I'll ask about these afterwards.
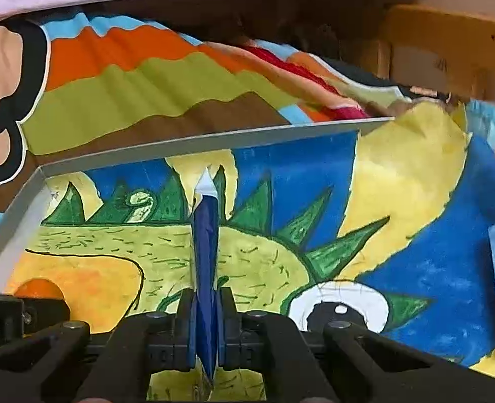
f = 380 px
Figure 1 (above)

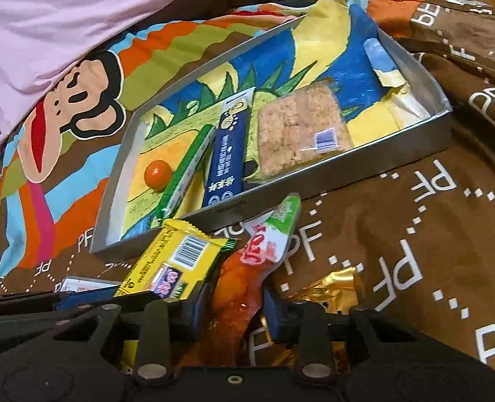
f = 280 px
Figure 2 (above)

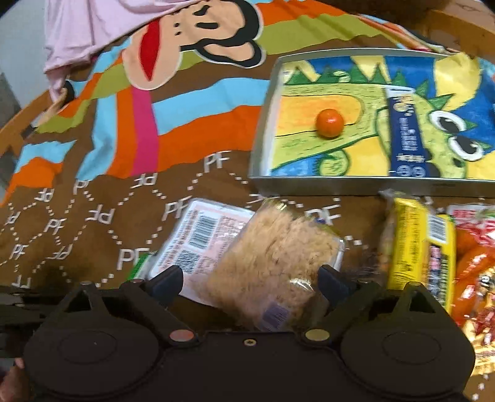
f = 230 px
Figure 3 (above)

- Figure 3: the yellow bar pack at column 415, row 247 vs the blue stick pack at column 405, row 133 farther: the blue stick pack
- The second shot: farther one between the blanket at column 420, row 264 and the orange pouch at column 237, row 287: the orange pouch
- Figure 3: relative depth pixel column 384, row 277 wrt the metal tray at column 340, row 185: -7 cm
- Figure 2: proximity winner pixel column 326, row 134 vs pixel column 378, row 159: pixel column 378, row 159
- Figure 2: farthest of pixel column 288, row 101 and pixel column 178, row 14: pixel column 178, row 14
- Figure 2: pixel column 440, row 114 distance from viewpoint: 14 cm
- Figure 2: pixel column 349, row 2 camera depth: 26 cm
